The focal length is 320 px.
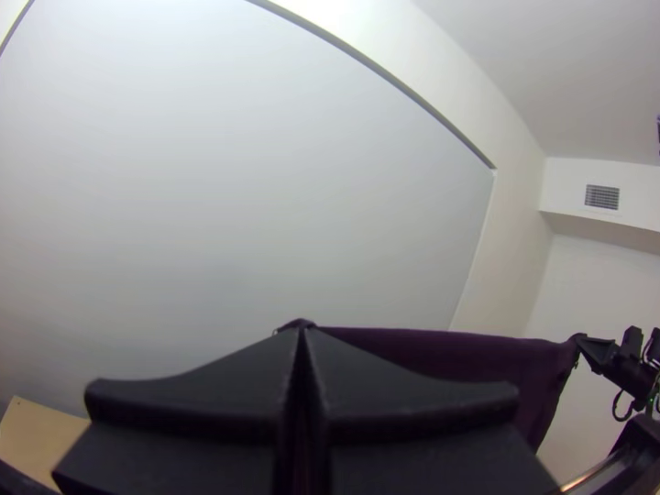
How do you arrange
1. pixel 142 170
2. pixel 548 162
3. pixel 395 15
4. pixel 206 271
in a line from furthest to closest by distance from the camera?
1. pixel 548 162
2. pixel 395 15
3. pixel 206 271
4. pixel 142 170

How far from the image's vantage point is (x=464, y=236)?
124.9cm

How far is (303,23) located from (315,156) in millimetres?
427

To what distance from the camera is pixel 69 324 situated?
0.595 meters

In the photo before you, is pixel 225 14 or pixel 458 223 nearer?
pixel 225 14

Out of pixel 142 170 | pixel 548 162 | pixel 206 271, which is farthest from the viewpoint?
pixel 548 162

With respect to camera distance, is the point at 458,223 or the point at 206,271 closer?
the point at 206,271

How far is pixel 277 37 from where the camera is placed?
2.508 ft

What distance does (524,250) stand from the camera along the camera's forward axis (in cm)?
155.9

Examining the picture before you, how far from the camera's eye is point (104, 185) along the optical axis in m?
0.616

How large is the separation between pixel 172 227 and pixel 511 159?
4.970 feet

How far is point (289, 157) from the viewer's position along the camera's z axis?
83.9 centimetres

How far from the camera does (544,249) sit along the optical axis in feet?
5.696

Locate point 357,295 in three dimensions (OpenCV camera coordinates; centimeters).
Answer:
(8.8, 15.5, 101.3)

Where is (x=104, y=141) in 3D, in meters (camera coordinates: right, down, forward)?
(-0.542, -0.266, 0.599)

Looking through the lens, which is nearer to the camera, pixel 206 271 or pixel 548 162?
pixel 206 271

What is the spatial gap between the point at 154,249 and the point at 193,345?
0.281 meters

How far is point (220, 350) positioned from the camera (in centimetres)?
81.4

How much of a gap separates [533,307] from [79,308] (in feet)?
7.548

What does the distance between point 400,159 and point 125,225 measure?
0.860 meters

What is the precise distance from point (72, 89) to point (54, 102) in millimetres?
60

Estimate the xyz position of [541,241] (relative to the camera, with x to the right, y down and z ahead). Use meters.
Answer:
(1.342, -0.044, 1.679)

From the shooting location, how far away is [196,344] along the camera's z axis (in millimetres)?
779
